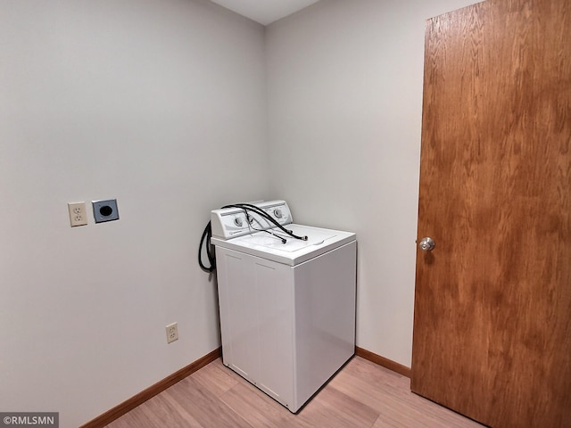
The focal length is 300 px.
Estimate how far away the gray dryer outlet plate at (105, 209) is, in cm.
147.0
